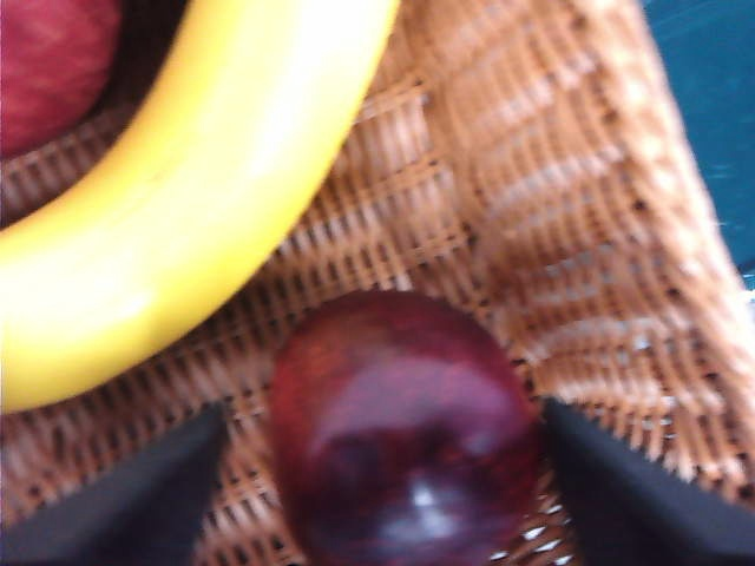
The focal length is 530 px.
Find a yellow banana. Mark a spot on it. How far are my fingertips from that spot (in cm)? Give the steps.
Where the fingertips would meet: pixel (390, 412), depth ~ 12.3 cm
Yellow banana: pixel (189, 201), depth ~ 11.3 cm
Forward = object depth - fingertip depth = 11.3 - 12.3 = -1.0 cm
Right of the fingertips ~ -4.2 cm
Down from the fingertips ~ -4.7 cm
Total distance = sqrt(forward**2 + right**2 + down**2) = sqrt((-1.0)**2 + (-4.2)**2 + (-4.7)**2) = 6.4 cm
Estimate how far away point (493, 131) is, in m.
0.14
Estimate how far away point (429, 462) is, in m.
0.10
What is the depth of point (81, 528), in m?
0.07
